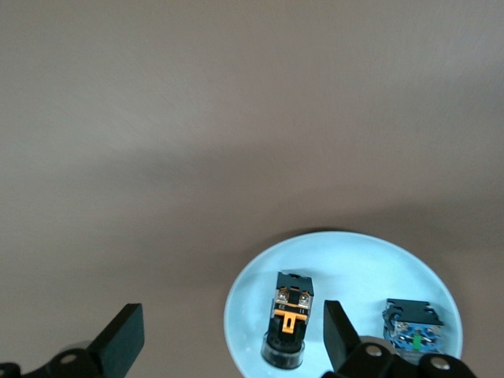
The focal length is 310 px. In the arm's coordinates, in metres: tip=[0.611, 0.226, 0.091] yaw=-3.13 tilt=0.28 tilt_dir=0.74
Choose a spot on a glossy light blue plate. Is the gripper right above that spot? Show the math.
Glossy light blue plate: pixel (356, 269)
Going straight down, the gripper lands at: (264, 240)
Offset right in the picture ≈ 0.072 m
Offset up in the picture ≈ -0.018 m
Picture right, in the arm's axes = (cos(yaw), sin(yaw)) = (cos(-3.13), sin(-3.13)) = (-1.000, -0.012)
Picture up, in the arm's axes = (-sin(yaw), cos(yaw)) = (0.012, -1.000)
Move = offset right × picture right + offset up × picture up = 0.072 × (-1.000, -0.012) + (-0.018) × (0.012, -1.000) = (-0.072, 0.017) m
Target = tip + move = (0.611, 0.226) + (-0.072, 0.017) = (0.539, 0.243) m
Length of the move = √((-0.072)² + 0.017²) = 0.074 m
Lined up (within 0.02 m)? 0.074 ≥ 0.02, so no
